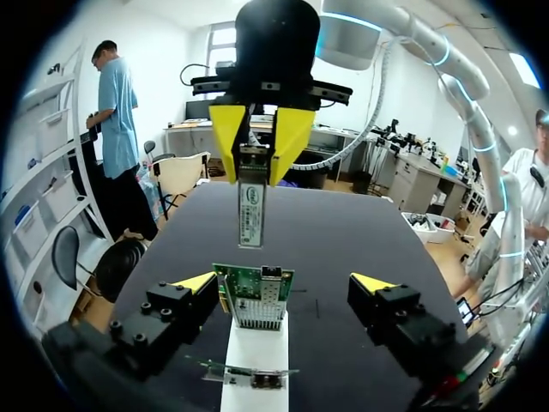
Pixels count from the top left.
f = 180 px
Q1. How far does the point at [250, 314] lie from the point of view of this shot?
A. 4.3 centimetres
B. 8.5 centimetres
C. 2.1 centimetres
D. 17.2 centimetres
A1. D

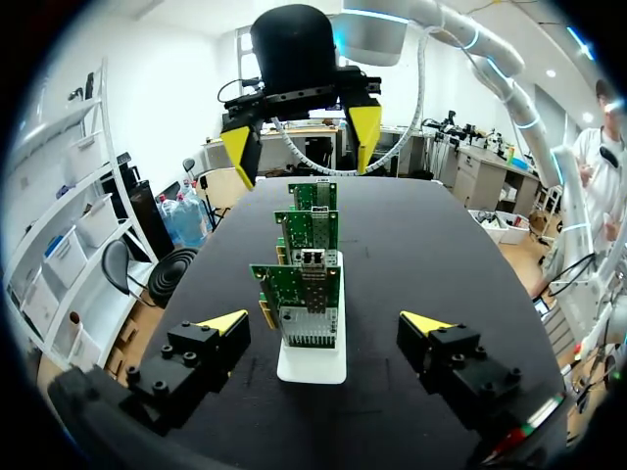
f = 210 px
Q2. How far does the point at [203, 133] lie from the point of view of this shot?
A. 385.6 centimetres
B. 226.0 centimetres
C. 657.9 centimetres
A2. B

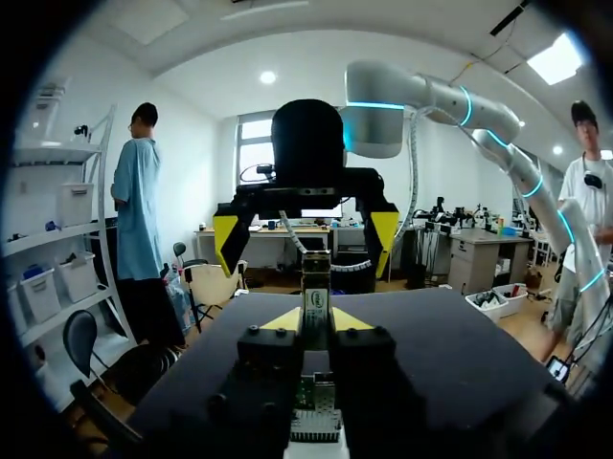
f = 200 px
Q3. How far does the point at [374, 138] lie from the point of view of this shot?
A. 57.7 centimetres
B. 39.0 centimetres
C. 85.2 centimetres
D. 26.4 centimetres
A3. D

